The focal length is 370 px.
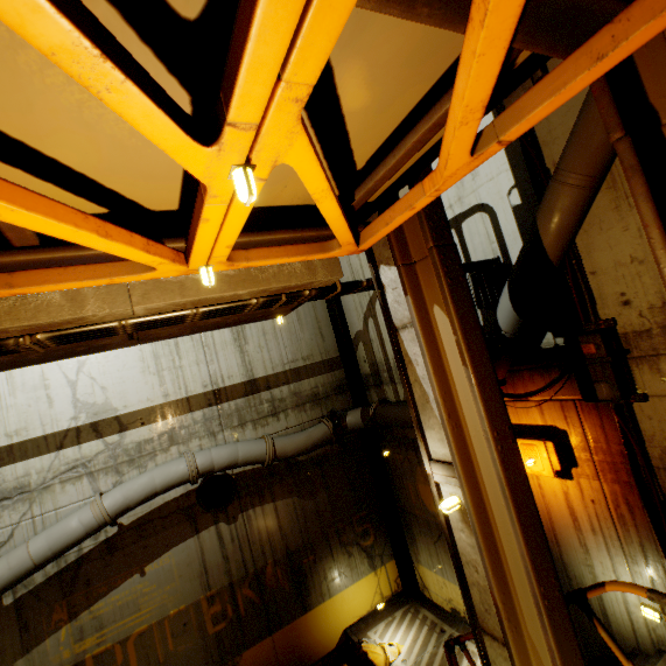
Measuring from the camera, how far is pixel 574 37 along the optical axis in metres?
1.26

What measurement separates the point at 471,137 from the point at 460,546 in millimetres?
3674

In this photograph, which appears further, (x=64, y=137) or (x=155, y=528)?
(x=155, y=528)

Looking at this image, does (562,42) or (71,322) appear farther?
(71,322)

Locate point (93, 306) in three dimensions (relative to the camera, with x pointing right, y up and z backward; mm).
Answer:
(-1850, 211, -2924)

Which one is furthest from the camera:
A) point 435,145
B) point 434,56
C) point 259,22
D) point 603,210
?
point 603,210

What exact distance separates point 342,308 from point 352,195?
25.1 feet

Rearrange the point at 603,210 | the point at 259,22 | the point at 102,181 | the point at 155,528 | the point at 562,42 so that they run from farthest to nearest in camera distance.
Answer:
the point at 155,528
the point at 603,210
the point at 102,181
the point at 562,42
the point at 259,22

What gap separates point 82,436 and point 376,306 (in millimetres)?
6610

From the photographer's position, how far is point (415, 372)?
3735 millimetres

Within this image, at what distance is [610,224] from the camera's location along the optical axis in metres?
4.20

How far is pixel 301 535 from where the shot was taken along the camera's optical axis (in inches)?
353

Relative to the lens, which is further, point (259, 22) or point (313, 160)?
point (313, 160)

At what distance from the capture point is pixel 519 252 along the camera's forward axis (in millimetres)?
4747

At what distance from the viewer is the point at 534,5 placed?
3.52 ft

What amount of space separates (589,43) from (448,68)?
550 mm

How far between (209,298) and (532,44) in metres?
2.84

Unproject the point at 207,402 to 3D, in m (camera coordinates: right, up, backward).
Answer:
(-2.85, -1.58, -8.59)

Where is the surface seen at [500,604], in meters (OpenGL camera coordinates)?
(1.36, -2.18, -3.05)

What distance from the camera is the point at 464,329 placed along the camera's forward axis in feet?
9.30

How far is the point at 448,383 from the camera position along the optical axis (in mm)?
3225

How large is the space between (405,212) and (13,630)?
9.39m

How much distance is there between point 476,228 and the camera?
19.0 ft
